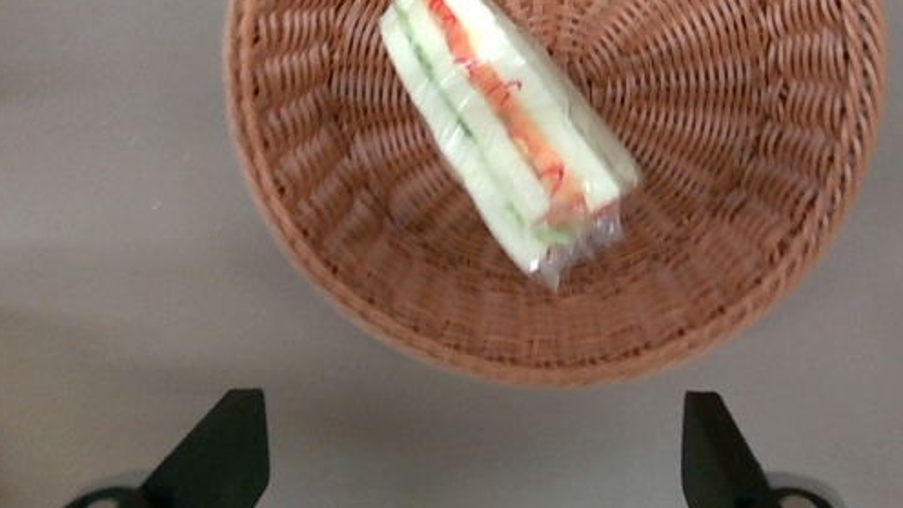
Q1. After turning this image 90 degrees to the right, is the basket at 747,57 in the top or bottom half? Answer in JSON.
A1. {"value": "bottom"}

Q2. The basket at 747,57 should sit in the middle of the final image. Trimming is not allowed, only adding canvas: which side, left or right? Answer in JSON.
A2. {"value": "right"}

